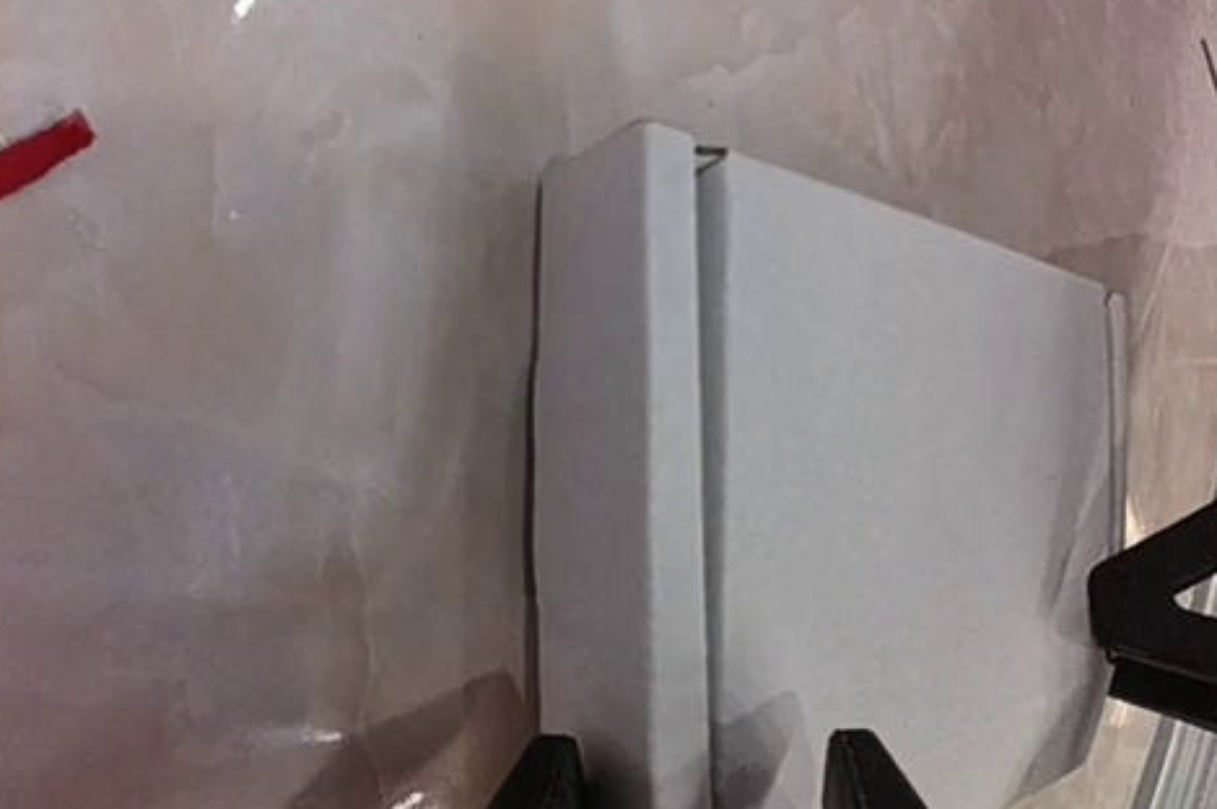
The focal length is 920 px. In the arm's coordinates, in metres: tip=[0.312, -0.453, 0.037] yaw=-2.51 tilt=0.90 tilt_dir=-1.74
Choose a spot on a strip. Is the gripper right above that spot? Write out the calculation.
Strip: at (9, 169)
Where the gripper would land: (701, 769)
Gap right in the picture: about -0.070 m
Gap up in the picture: about 0.064 m
Picture right, in the arm's axes = (cos(yaw), sin(yaw)) = (cos(-2.51), sin(-2.51)) = (-0.807, -0.590)
Picture up, in the arm's axes = (-sin(yaw), cos(yaw)) = (0.590, -0.807)
Move = gap right * picture right + gap up * picture up = -0.070 * (-0.807, -0.590) + 0.064 * (0.590, -0.807) = (0.094, -0.010) m
New position = tip + move = (0.312, -0.453) + (0.094, -0.010) = (0.406, -0.463) m
Length of the move = sqrt(0.094^2 + (-0.010)^2) = 0.095 m
Lined up (within 0.02 m)? 0.095 >= 0.02, so no
